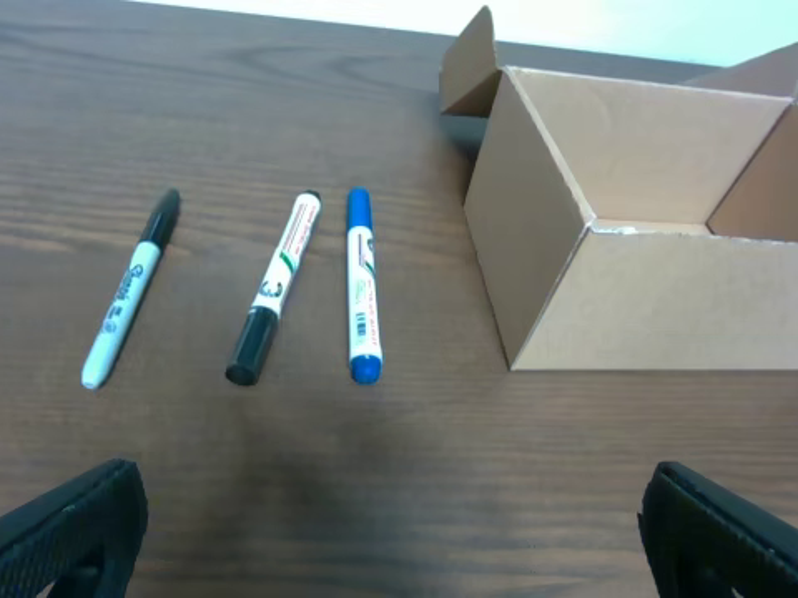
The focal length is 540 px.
Input: How far must the fingertips go to be at the blue marker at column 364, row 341?
Output: 168 mm.
Input: how much do we shift the wrist sideways to center the fingers on the box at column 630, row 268
Output: Right: 100 mm.
Input: Along the gripper's pointing direction, how far is the fingertip plane from the box?
Output: 134 mm.
